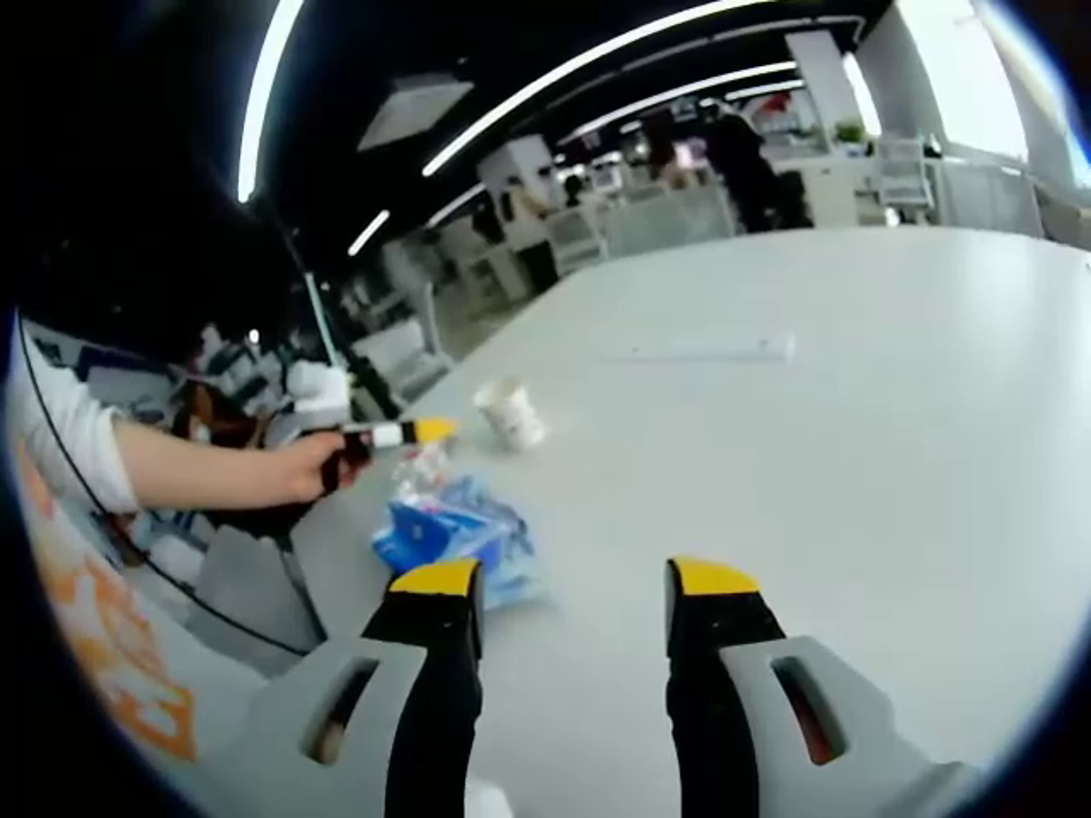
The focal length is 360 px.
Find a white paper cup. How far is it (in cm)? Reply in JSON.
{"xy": [513, 404], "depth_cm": 42.4}
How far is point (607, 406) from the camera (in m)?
0.46
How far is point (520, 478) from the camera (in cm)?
41.6
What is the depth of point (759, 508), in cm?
25.1
